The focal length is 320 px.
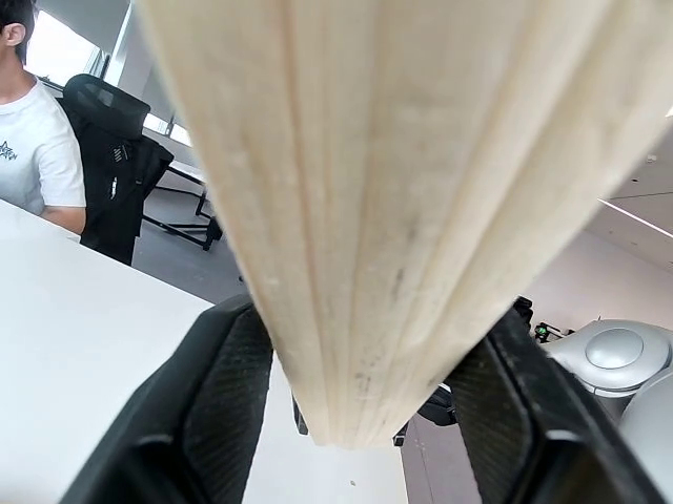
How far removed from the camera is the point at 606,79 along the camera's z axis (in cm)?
3.4

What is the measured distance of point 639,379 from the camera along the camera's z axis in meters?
0.245

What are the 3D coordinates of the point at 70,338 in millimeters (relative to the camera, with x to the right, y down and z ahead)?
(-363, 87, 419)

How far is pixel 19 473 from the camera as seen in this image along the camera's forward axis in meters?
0.250

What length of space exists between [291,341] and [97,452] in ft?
0.115

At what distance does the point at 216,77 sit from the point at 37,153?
1.185 metres

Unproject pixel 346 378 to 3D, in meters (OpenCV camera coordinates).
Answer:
(0.000, 0.025, 0.076)

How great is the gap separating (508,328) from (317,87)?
0.188 feet

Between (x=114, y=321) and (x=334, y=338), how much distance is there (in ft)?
1.842

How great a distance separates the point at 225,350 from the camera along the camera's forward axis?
0.062 metres

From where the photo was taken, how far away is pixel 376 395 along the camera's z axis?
83 mm

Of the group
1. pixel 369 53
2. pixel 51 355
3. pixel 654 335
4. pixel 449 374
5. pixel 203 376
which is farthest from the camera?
pixel 51 355

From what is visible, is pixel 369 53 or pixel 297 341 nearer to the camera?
pixel 369 53

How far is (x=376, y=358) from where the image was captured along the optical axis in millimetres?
68

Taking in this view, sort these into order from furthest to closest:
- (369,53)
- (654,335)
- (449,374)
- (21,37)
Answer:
(21,37) > (654,335) > (449,374) > (369,53)

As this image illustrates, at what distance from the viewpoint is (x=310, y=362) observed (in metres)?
0.073

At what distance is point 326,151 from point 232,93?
0.039ft

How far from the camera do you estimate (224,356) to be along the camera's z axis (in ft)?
0.200

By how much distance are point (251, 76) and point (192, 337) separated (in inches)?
1.99

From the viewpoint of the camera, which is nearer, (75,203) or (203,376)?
(203,376)

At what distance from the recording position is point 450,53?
3.2 centimetres

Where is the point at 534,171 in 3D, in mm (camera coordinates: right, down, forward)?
(24, -13, 40)
